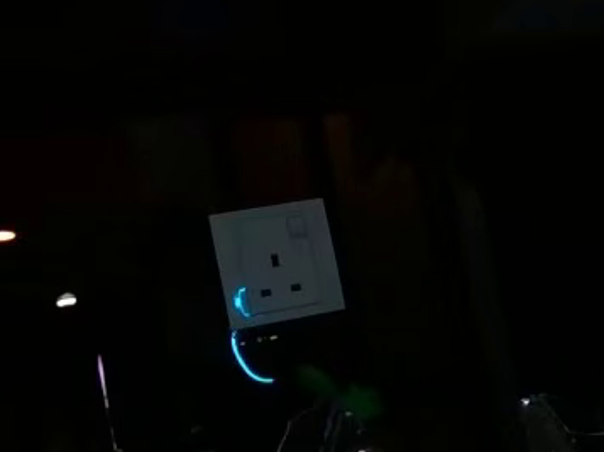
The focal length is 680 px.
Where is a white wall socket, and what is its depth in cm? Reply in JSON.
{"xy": [274, 249], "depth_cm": 49.8}
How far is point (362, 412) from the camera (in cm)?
43.2
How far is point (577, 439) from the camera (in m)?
0.087
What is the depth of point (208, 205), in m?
0.495
